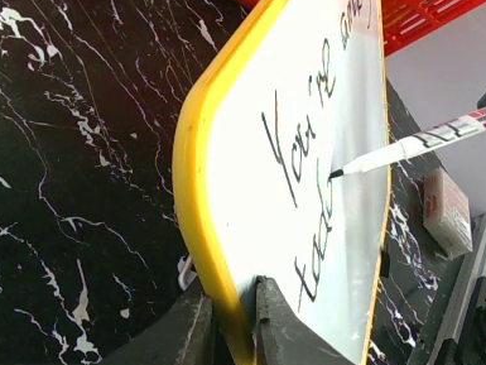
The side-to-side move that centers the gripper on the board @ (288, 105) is 1.9 cm right.
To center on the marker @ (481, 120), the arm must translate right.
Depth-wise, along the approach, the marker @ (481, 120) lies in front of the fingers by 10.2 cm.
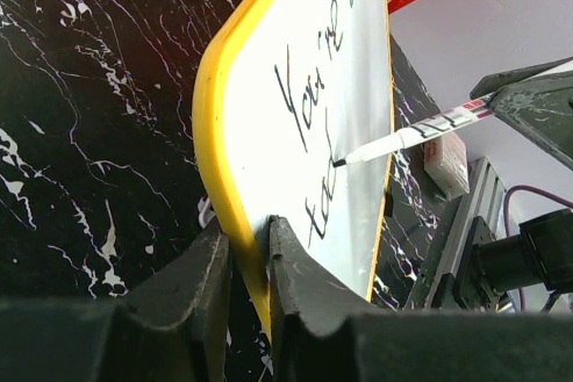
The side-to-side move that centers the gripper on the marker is 10.8 cm right.
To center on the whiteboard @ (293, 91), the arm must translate right.
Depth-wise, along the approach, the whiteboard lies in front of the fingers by 4.8 cm.
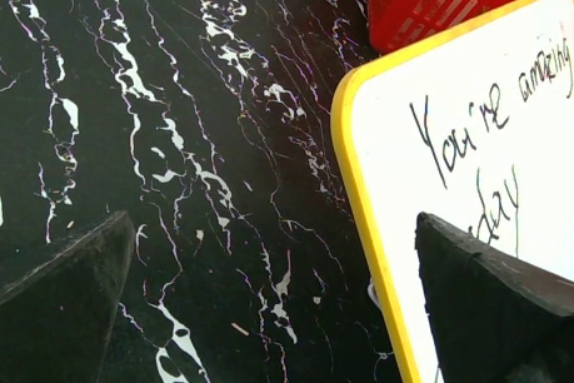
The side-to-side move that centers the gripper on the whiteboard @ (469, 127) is 10.4 cm right.
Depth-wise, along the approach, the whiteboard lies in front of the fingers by 10.0 cm.
